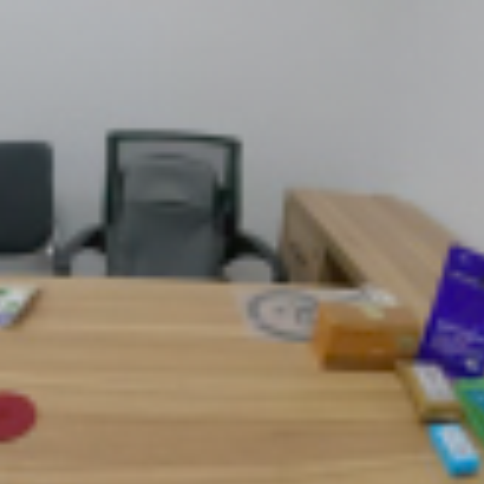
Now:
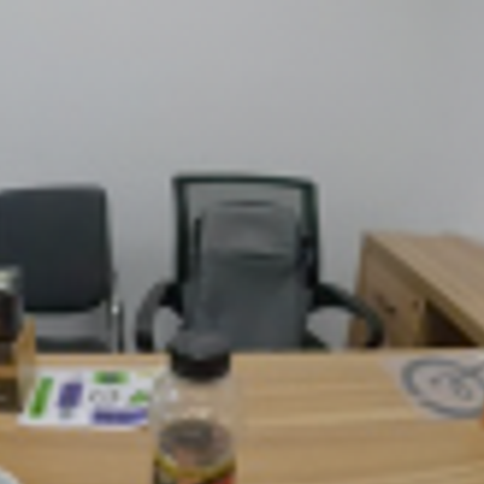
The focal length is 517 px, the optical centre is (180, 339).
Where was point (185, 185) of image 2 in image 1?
[117, 142]
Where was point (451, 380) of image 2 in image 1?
[297, 310]
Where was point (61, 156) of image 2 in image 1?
[16, 114]
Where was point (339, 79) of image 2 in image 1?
[278, 46]
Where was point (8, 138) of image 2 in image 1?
out of view
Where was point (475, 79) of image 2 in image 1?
[413, 48]
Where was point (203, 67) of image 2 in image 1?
[147, 34]
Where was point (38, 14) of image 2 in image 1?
out of view
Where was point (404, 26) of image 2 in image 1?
out of view
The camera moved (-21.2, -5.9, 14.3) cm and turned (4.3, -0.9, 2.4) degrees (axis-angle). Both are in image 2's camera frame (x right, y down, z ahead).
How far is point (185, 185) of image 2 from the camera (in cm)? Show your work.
In image 1: (117, 142)
Lens distortion: too large to triangulate
Depth by eye ≈ 143.2 cm
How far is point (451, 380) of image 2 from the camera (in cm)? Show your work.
In image 1: (297, 310)
Lens distortion: too large to triangulate
Depth by eye ≈ 73.7 cm
